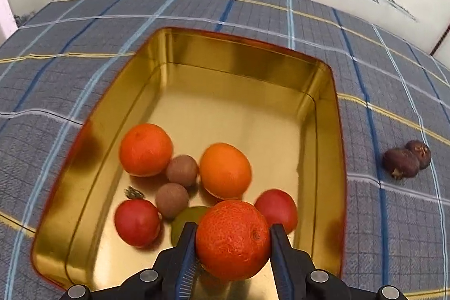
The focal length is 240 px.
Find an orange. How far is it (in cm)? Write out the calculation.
Position in the image: (224, 167)
Edges: (201, 158), (249, 185)
Size in the image = sqrt((249 - 201)**2 + (185 - 158)**2) = 55 px
Real size ~ 3.7 cm
Distance = focal length * real size / size in the image = 240 * 3.7 / 55 = 16.1 cm
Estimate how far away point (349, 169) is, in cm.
20.8
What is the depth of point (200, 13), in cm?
31.9
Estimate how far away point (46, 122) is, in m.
0.181
